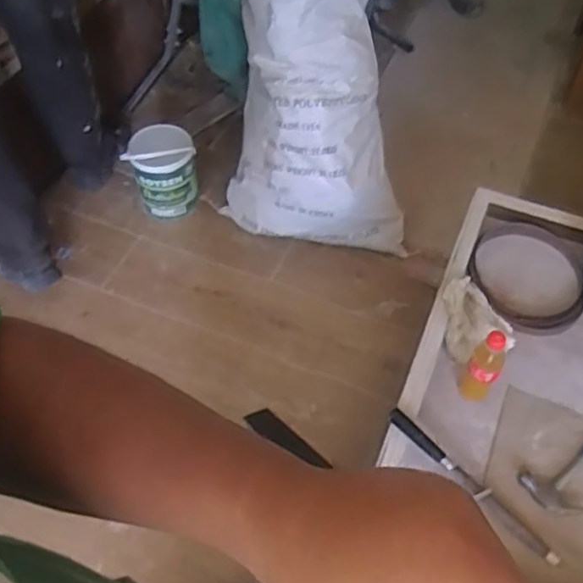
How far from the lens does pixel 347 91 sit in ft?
4.902

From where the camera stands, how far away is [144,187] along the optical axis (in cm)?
175.2

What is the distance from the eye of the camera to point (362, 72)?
1.488m

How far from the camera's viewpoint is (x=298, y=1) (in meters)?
1.382

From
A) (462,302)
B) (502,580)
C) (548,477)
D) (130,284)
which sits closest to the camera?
(502,580)

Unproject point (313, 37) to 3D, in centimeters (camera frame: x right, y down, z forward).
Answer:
(4.9, -55.8, 140.4)

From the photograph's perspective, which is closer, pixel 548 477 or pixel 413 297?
pixel 548 477

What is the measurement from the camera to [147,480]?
0.302 metres

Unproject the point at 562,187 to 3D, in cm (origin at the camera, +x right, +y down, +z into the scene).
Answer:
(85.2, -32.7, 201.7)

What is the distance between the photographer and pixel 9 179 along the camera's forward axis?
1500 millimetres

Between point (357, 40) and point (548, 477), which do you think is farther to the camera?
point (357, 40)

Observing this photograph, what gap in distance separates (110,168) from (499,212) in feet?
4.023

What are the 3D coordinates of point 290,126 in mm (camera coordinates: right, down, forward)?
(-3, -391, 1526)

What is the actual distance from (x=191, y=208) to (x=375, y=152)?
0.556 meters

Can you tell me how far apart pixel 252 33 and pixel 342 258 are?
606mm

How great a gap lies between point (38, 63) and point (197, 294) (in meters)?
0.683

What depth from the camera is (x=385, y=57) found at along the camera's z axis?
2.301m

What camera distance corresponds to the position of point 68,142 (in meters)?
1.736

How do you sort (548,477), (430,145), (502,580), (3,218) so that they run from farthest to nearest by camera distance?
1. (430,145)
2. (3,218)
3. (548,477)
4. (502,580)

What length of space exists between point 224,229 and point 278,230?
6.51 inches

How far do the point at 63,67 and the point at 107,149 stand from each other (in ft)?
1.409

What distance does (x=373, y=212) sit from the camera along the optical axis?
1660mm

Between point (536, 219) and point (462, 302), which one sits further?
point (536, 219)
